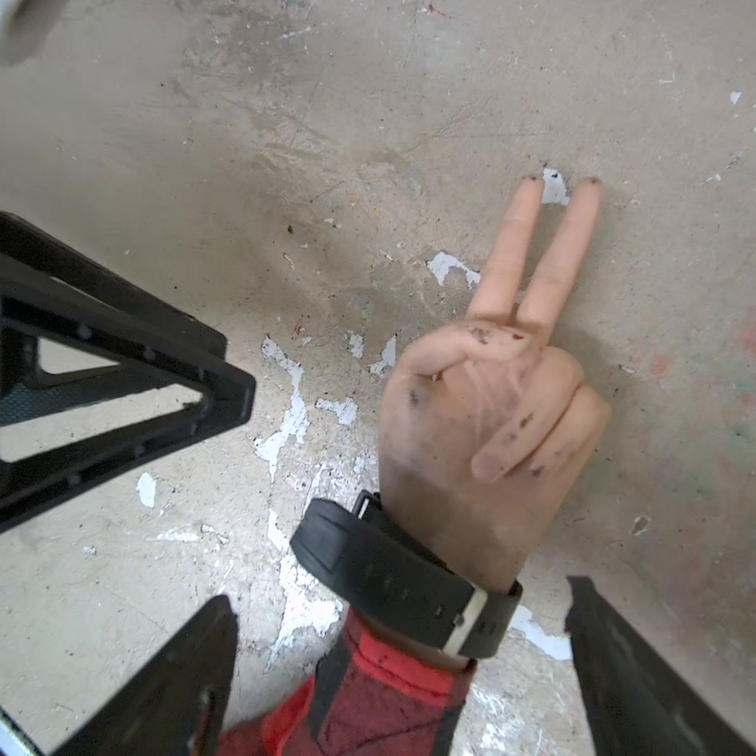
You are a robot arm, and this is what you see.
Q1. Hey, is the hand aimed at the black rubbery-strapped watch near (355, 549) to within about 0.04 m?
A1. Yes

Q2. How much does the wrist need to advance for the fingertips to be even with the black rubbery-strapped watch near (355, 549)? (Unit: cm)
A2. Close to 3.8 cm.

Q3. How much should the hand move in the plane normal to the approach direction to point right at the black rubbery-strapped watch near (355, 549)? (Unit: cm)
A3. Go 1.6 cm to the left and 2.2 cm down.

